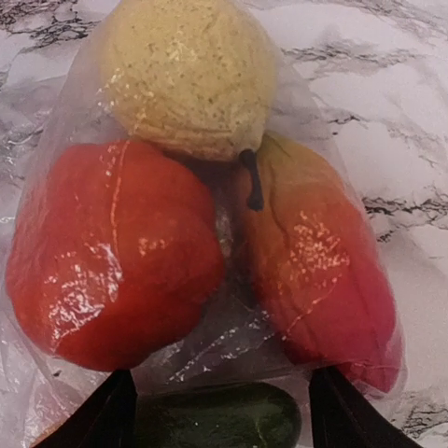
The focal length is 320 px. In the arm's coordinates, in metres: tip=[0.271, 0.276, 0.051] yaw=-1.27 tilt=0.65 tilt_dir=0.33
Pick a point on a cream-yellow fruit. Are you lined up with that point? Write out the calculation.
Cream-yellow fruit: pixel (189, 69)
Going straight down, the gripper lands at: (223, 382)
Offset right in the picture ≈ -0.010 m
Offset up in the picture ≈ 0.100 m
Picture right, in the arm's axes = (cos(yaw), sin(yaw)) = (cos(-1.27), sin(-1.27)) = (0.296, -0.955)
Picture up, in the arm's axes = (-sin(yaw), cos(yaw)) = (0.955, 0.296)
Move = offset right × picture right + offset up × picture up = -0.010 × (0.296, -0.955) + 0.100 × (0.955, 0.296) = (0.093, 0.039) m
New position = tip + move = (0.271, 0.276) + (0.093, 0.039) = (0.364, 0.315) m
Length of the move = √(0.093² + 0.039²) = 0.101 m
Lined up (within 0.02 m)? 0.101 ≥ 0.02, so no
